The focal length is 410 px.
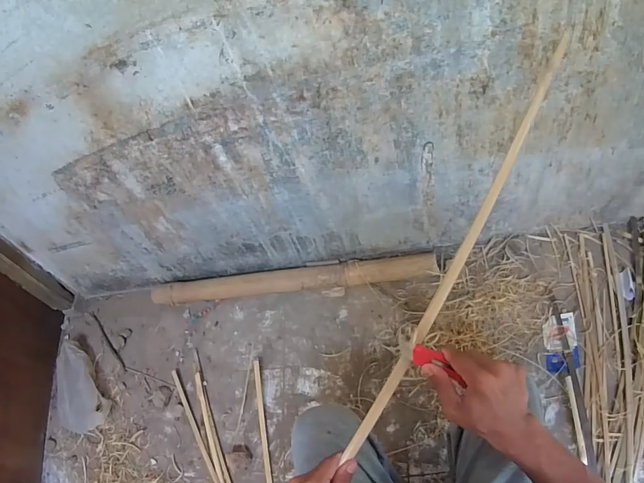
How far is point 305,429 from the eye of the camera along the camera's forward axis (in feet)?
1.843

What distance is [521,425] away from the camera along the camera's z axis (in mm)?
376

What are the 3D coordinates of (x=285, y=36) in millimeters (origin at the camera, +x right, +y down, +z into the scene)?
(-61, -334, 607)

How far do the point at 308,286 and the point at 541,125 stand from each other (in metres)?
0.700

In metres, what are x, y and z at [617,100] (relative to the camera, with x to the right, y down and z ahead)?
(0.610, -0.310, 0.656)

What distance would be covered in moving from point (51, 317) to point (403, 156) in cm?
127.1

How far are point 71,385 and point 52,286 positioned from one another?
34.3 centimetres

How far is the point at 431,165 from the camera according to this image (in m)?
0.855

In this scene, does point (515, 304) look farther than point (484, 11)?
Yes

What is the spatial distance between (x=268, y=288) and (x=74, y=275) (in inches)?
26.60

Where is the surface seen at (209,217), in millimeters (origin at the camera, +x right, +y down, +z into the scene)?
(-276, -60, 980)

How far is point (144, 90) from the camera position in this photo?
0.672m

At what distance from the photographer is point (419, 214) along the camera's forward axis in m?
0.990

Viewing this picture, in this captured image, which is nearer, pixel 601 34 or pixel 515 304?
pixel 601 34

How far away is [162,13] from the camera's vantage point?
54.8cm

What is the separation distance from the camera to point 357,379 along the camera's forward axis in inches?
37.84

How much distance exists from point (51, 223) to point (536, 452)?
1.173 meters

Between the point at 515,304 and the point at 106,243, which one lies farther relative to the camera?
the point at 106,243

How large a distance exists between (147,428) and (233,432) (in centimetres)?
27.6

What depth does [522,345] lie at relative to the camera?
89.0 cm

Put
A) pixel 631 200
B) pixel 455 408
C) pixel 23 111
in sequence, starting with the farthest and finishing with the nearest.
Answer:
1. pixel 631 200
2. pixel 23 111
3. pixel 455 408

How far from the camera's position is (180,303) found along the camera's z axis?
1170 millimetres

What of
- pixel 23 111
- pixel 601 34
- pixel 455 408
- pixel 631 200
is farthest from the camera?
pixel 631 200
